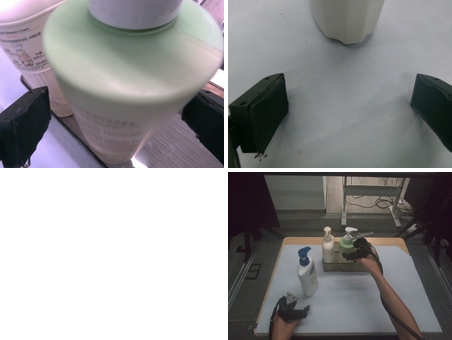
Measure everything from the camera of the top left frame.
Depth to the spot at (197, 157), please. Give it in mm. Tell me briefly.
The camera sees the spot at (197, 157) at a depth of 209 mm.

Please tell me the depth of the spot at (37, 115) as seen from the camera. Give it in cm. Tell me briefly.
The z-distance from the camera to the spot at (37, 115) is 7.5 cm.

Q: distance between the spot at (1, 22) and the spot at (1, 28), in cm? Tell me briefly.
The real-world distance between the spot at (1, 22) and the spot at (1, 28) is approximately 0.4 cm.

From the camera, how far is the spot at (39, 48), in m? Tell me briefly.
In camera coordinates, the spot at (39, 48) has a depth of 0.118 m.

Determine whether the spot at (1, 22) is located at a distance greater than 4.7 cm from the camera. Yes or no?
Yes.

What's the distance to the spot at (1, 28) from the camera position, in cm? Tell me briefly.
Looking through the camera, the spot at (1, 28) is about 9.6 cm away.

